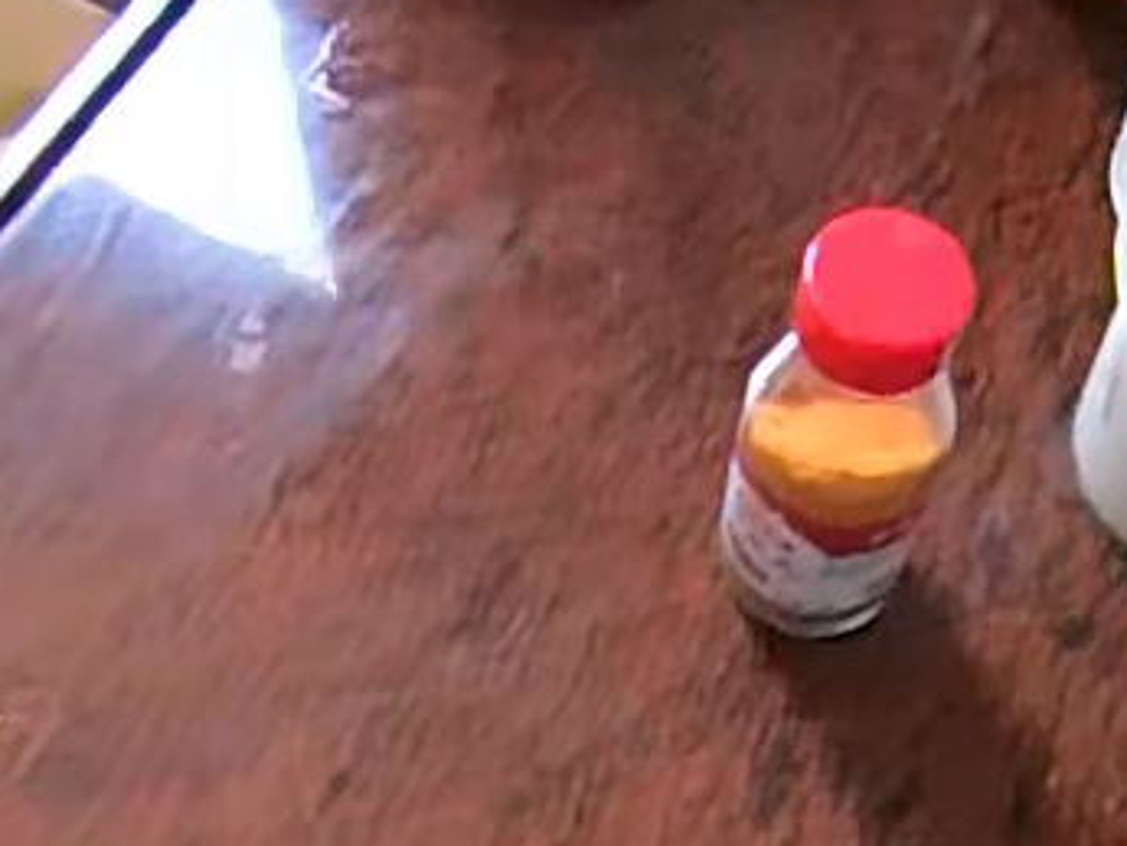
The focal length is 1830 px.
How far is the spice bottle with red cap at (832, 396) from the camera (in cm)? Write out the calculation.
Edge pixels: (928, 217), (766, 629)
True span ≈ 9.7 cm
Span in the image = √((928 - 766)² + (629 - 217)²) = 443 px
Distance = focal length · true span / span in the image = 1830 · 9.7 / 443 = 40.1 cm
